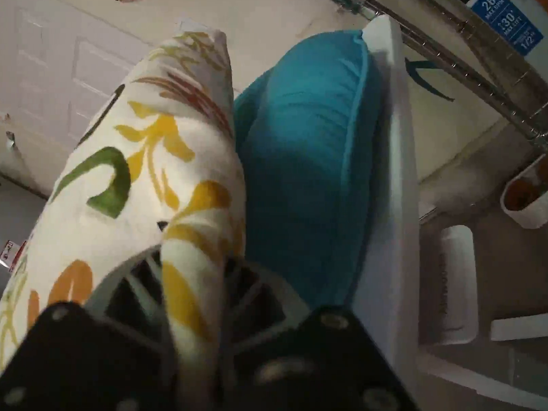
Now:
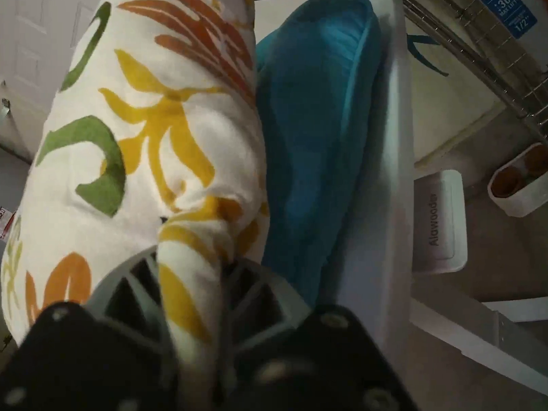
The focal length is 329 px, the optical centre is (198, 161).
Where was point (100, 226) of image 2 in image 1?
moved
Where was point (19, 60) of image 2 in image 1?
[21, 93]
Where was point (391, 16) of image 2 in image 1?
[389, 53]
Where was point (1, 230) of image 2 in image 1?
[9, 263]
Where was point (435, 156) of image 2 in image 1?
[445, 170]
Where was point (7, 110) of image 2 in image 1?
[12, 142]
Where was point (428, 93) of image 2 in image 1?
[434, 109]
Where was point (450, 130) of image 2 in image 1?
[459, 144]
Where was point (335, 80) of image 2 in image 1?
[329, 144]
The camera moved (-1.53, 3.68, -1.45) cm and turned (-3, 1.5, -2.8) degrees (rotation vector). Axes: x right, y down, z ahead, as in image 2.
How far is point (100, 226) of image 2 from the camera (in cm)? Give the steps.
Same point in image 1: it moved, so can't triangulate
Depth ≈ 12.3 cm
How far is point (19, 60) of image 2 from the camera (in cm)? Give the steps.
Same point in image 1: (21, 93)
Lens distortion: too large to triangulate
Depth ≈ 148.8 cm
